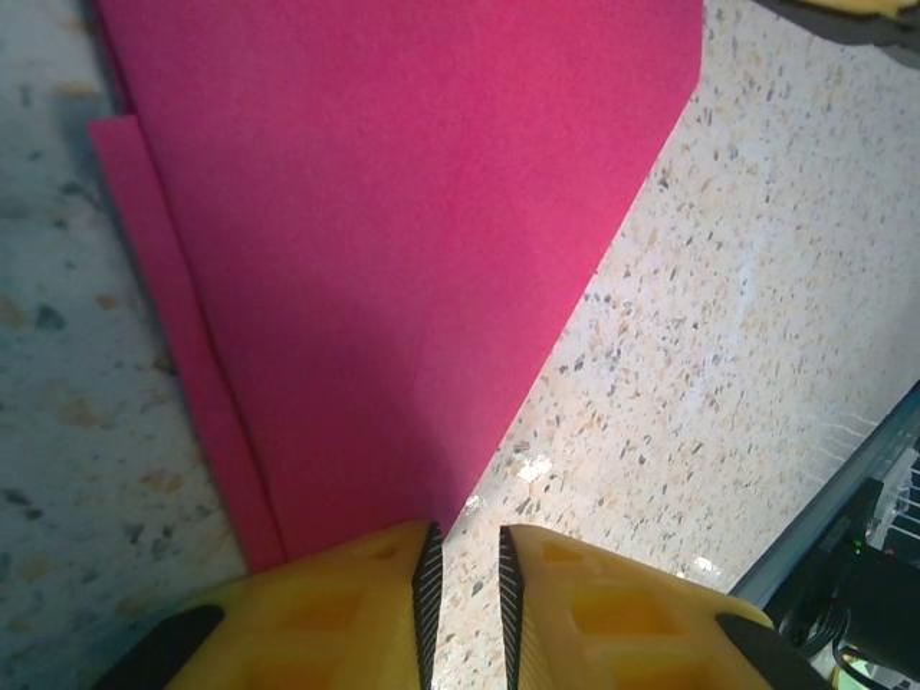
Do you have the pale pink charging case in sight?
No
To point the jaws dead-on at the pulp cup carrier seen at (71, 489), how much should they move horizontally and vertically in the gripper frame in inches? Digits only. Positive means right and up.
Pulp cup carrier not found
Point to the paper, then give the depth in inches.
(404, 216), 2.8 in
